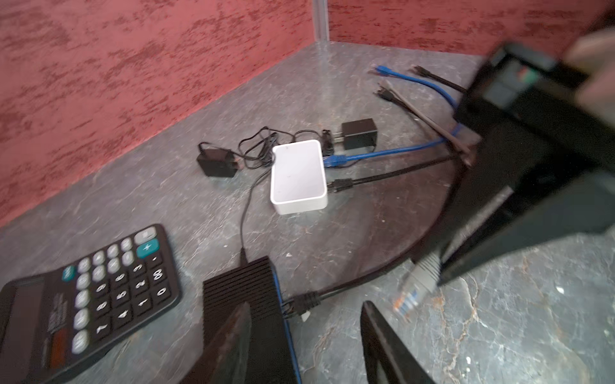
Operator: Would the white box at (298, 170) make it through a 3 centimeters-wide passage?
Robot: No
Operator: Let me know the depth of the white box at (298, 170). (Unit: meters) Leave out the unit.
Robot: 0.288
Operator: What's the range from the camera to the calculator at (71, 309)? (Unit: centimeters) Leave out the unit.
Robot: 21.1
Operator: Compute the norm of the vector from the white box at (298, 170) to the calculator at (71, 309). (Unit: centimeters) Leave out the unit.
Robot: 26.8
